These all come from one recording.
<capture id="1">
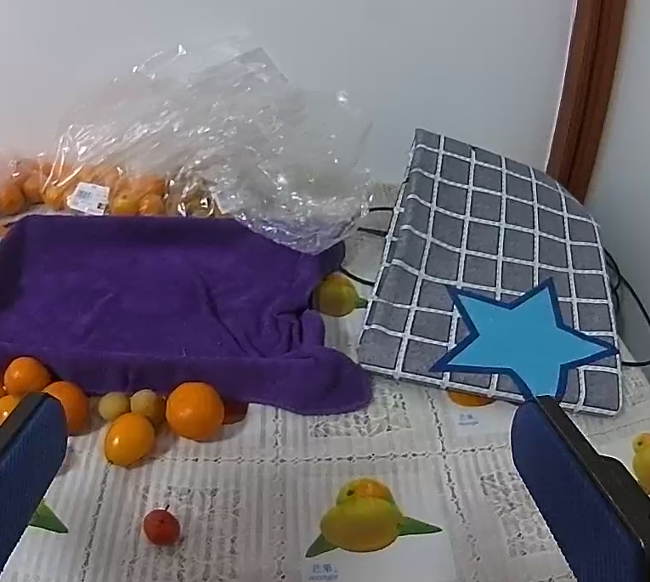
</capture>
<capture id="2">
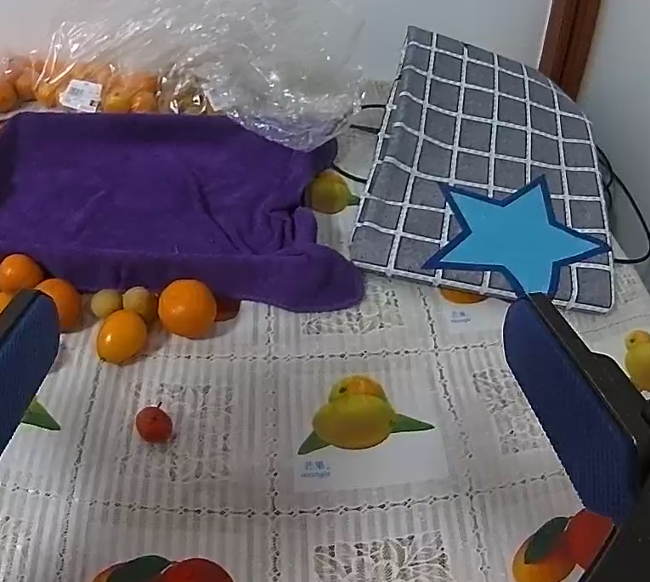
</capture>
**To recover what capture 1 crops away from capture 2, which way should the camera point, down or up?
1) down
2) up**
1

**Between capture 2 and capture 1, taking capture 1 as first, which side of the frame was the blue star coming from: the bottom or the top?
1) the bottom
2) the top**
1

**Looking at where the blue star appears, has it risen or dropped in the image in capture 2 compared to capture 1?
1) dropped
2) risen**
2

